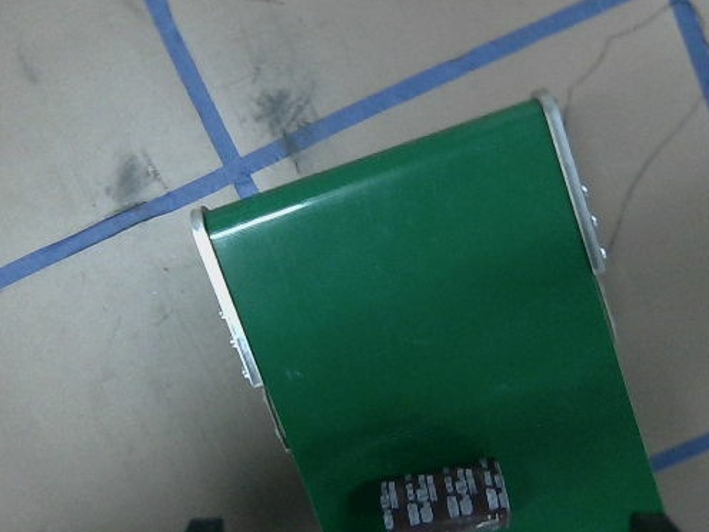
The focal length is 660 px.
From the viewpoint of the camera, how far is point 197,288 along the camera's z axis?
1.183 feet

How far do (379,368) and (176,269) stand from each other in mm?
135

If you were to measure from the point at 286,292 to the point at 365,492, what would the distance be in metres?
0.097

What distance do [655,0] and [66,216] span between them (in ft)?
1.075

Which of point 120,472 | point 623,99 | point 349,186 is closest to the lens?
point 349,186

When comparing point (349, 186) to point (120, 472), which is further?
point (120, 472)

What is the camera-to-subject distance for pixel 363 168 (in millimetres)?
284

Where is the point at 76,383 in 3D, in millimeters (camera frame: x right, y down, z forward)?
(-154, 65, 368)

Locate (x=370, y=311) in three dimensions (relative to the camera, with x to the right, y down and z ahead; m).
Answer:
(0.007, 0.020, 0.287)

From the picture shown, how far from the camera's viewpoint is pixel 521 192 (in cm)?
28.1

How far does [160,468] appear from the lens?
37.1cm

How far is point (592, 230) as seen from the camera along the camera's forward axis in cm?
27.9

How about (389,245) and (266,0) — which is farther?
(266,0)

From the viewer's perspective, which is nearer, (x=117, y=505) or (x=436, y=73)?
(x=436, y=73)

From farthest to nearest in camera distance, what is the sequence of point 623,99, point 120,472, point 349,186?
point 120,472, point 623,99, point 349,186

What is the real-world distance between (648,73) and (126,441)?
34.4 centimetres

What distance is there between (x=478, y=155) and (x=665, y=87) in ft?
0.438

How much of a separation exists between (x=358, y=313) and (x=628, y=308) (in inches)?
6.33

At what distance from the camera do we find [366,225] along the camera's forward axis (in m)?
0.283

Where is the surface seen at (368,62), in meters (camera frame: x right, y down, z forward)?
(0.007, -0.105, 0.346)

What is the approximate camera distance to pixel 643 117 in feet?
1.128

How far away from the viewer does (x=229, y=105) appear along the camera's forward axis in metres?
0.351

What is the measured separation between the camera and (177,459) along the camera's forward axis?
370 mm
